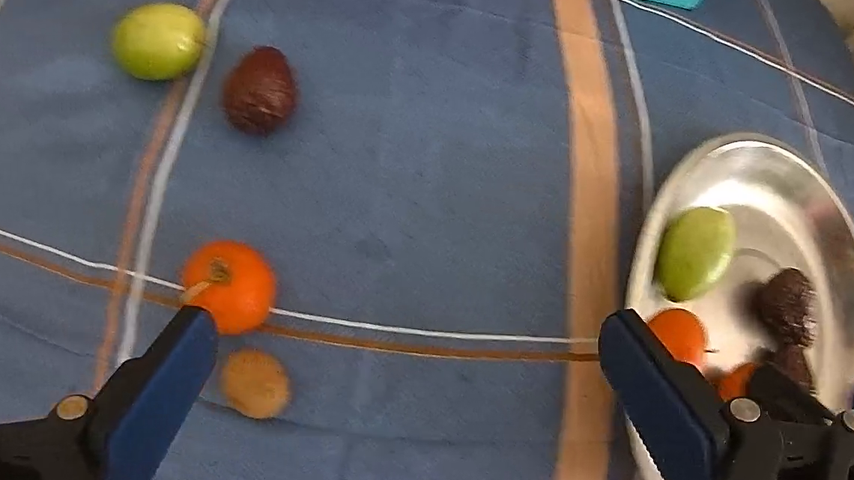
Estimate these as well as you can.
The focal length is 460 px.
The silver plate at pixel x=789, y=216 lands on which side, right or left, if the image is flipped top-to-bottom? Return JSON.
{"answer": "right"}
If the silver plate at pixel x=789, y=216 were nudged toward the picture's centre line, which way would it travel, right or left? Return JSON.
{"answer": "left"}
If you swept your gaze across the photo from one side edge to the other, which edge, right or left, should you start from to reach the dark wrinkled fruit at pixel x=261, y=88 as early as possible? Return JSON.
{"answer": "left"}
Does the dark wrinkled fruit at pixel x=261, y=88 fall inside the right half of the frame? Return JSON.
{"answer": "no"}
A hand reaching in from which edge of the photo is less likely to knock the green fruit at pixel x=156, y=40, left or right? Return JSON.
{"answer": "right"}
